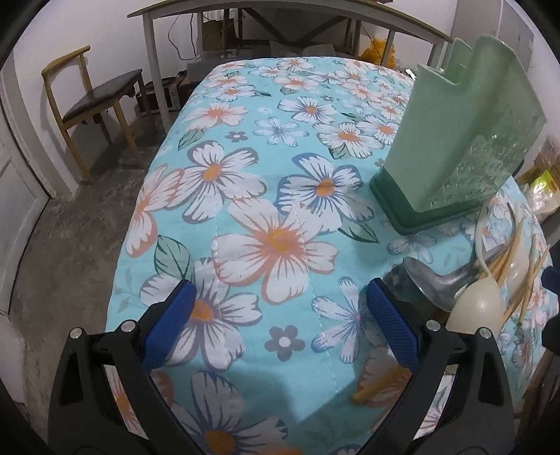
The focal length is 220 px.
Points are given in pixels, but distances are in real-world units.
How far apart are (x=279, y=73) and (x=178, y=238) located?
1.069 feet

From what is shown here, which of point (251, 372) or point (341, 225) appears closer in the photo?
point (251, 372)

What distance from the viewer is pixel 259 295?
10.4 cm

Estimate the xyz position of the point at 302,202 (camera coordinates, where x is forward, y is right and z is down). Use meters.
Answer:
(0.141, 0.014, -0.014)

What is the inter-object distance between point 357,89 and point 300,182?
257 mm

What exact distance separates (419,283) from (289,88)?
0.930 ft

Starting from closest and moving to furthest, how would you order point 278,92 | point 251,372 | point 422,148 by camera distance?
point 251,372 → point 422,148 → point 278,92

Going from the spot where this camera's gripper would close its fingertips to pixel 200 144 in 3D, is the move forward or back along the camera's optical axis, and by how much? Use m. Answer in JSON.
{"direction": "forward", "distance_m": 0.032}

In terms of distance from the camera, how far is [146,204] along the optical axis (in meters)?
0.13

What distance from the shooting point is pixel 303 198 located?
5.62 inches

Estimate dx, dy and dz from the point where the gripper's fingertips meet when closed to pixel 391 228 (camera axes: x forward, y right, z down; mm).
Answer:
(7, 78, -31)

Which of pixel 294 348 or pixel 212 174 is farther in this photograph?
pixel 212 174

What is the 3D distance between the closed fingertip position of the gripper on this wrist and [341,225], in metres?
0.05

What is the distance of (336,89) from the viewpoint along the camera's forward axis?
10.75 inches

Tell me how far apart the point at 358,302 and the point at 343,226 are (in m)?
0.05

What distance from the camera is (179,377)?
74 millimetres

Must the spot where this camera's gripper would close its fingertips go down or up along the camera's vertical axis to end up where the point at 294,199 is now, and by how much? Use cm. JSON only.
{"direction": "up", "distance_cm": 5.0}

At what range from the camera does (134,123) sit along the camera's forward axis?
1111mm

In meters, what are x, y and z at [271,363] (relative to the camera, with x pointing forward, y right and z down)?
(0.085, -0.005, 0.065)

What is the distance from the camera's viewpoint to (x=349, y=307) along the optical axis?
4.10 inches

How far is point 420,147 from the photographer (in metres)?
0.10

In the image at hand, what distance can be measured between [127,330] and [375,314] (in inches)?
4.44

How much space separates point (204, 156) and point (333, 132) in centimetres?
12.7

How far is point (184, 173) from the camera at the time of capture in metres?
0.14

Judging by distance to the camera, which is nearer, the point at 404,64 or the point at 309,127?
the point at 309,127

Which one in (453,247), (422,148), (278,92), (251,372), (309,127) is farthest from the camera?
(278,92)

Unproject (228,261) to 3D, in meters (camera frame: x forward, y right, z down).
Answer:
(0.112, -0.029, 0.021)
